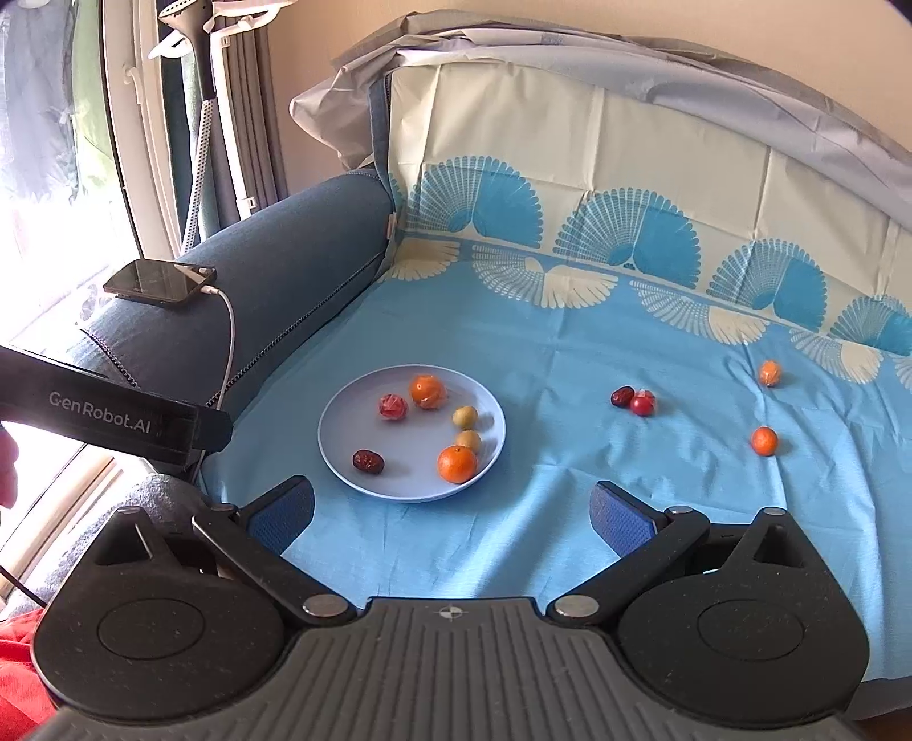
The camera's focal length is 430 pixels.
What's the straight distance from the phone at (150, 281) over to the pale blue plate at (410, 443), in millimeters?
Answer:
378 mm
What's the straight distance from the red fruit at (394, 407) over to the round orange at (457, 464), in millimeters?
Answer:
107 mm
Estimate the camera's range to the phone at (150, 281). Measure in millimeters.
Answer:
417 mm
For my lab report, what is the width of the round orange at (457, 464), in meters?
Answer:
0.039 m
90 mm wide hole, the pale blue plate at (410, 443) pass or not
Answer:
No
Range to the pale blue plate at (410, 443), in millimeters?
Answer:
459 mm
